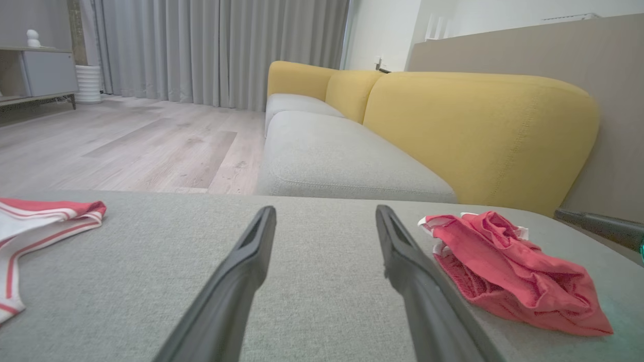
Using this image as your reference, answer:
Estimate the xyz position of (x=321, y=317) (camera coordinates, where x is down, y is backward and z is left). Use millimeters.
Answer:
(117, -209, 1)

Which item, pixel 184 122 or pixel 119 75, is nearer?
pixel 184 122

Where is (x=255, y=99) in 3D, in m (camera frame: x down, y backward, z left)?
(-1.112, -3.502, 0.913)

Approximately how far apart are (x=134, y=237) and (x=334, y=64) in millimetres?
3693

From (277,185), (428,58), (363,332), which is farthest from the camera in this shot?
(428,58)

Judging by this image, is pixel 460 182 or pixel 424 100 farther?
pixel 424 100

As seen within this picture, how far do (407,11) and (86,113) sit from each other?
9.068ft

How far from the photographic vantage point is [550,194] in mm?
707

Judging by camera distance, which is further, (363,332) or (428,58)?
(428,58)

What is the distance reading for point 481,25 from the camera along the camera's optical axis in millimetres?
1495

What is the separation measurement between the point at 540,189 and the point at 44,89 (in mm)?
3068

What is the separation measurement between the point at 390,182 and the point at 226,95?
331.2cm

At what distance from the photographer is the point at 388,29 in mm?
2128

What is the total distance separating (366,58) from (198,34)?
6.858 feet

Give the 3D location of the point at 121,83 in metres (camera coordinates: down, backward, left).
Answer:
(-1.214, -3.099, 2.477)

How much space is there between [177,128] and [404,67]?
1861mm

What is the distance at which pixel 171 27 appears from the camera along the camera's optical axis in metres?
3.01

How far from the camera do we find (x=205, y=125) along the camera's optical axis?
233.4 cm

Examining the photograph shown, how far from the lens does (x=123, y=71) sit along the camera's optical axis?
3060 millimetres

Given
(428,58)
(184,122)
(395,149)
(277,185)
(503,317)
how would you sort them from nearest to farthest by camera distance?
1. (503,317)
2. (277,185)
3. (395,149)
4. (428,58)
5. (184,122)

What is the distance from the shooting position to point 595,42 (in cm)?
71.7

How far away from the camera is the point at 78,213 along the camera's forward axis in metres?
0.27

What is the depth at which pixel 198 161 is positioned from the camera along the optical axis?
150.8 cm
